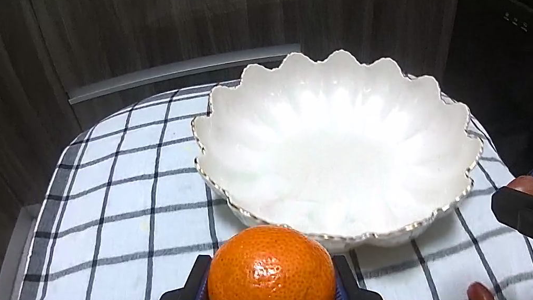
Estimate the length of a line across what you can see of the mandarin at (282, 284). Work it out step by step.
Physical size ≈ 3.9 cm
Endpoints: (207, 284), (335, 284)
Size in pixels = 335 − 207 = 128 px
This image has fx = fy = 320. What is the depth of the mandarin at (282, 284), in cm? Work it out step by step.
Distance from the camera = focal length × physical size / size in pixels = 320 × 3.9 / 128 = 9.8 cm
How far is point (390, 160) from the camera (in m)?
0.34
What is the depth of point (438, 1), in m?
0.65
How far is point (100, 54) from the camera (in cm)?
62.1
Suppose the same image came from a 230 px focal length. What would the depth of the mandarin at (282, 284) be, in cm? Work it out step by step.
Distance from the camera = focal length × physical size / size in pixels = 230 × 3.9 / 128 = 7.0 cm
